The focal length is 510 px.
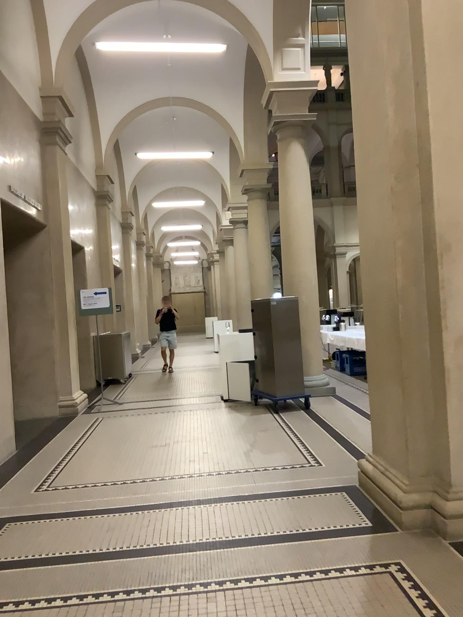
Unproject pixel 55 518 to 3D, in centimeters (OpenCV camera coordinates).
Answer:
(-123, 147, 357)

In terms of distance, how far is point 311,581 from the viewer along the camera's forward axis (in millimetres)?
2605

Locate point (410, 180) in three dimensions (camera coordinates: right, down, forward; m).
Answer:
(1.09, -0.77, 3.15)

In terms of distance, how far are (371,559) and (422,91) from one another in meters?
2.71

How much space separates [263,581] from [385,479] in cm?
115

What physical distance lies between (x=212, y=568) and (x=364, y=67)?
10.9 feet

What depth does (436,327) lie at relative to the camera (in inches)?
123

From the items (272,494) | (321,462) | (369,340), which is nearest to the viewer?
(369,340)

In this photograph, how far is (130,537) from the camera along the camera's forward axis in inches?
125

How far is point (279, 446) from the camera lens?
16.1 feet

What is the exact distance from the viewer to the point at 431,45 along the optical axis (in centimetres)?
308

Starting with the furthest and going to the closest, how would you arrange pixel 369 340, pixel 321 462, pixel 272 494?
pixel 321 462
pixel 272 494
pixel 369 340

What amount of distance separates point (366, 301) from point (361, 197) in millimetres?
697

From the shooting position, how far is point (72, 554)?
302 centimetres

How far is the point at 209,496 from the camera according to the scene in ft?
12.4

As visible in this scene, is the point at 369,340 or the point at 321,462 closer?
the point at 369,340

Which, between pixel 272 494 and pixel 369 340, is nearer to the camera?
pixel 369 340

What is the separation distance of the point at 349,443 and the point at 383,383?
5.43ft

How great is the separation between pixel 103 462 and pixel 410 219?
3373 mm

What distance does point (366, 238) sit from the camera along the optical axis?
3.39 metres

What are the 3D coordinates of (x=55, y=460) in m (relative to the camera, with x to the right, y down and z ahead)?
(-1.67, 1.45, 4.85)

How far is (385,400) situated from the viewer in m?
3.44
